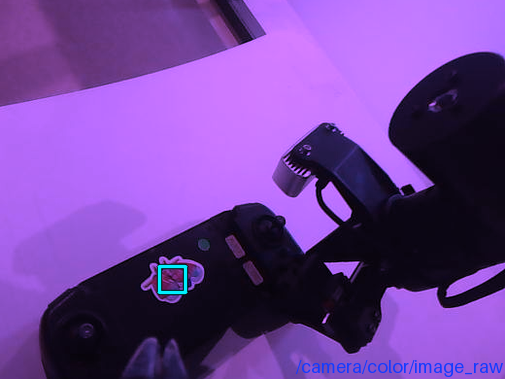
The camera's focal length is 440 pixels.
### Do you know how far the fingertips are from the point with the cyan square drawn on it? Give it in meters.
0.240 m in a straight line.

